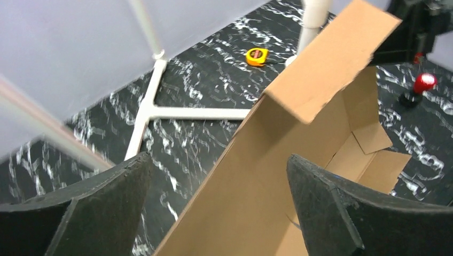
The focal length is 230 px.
Should the TCP slide left or right to align with the white pipe seen at (27, 112)?
A. left B. right
A.
The cardboard seen at (244, 202), left or right of the fingertips, and how much?
A. right: 0.033 m B. left: 0.033 m
A.
Along the gripper's forward direction, how far do the fingertips have left to the white pipe seen at (27, 112)?
A. 0.076 m B. 0.052 m C. 0.111 m D. 0.035 m
C.
